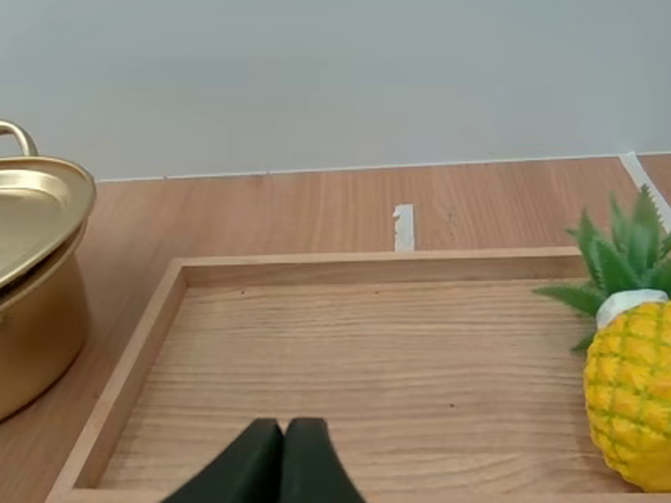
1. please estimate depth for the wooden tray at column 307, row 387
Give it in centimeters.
The depth is 29 cm.
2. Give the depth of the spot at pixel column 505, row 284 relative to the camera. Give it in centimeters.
I'd say 33 cm.
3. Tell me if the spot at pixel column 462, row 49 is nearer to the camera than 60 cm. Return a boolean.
True
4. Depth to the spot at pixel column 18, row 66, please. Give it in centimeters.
It's 46 cm away.
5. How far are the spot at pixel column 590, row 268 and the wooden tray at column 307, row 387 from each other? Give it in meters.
That's roughly 0.14 m.
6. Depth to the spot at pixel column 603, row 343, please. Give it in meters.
The spot at pixel column 603, row 343 sits about 0.23 m away.
